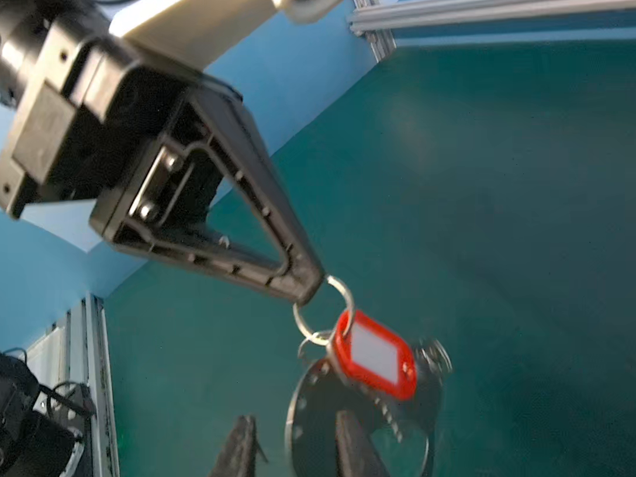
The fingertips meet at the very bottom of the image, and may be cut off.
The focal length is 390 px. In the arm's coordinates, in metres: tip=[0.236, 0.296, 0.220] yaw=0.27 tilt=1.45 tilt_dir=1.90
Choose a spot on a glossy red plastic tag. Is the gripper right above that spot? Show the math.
Glossy red plastic tag: pixel (373, 356)
Spot straight below the gripper: below the picture
Gap right in the picture ≈ 0.015 m
Gap up in the picture ≈ 0.042 m
Picture right, in the arm's axes = (cos(yaw), sin(yaw)) = (cos(0.27), sin(0.27)) = (0.964, 0.267)
Picture up, in the arm's axes = (-sin(yaw), cos(yaw)) = (-0.267, 0.964)
Move = gap right · picture right + gap up · picture up = 0.015 · (0.964, 0.267) + 0.042 · (-0.267, 0.964) = (0.003, 0.044) m
New position = tip + move = (0.236, 0.296) + (0.003, 0.044) = (0.239, 0.340) m
Distance to move = √(0.003² + 0.044²) = 0.044 m
Lined up (within 0.02 m)? 0.044 ≥ 0.02, so no
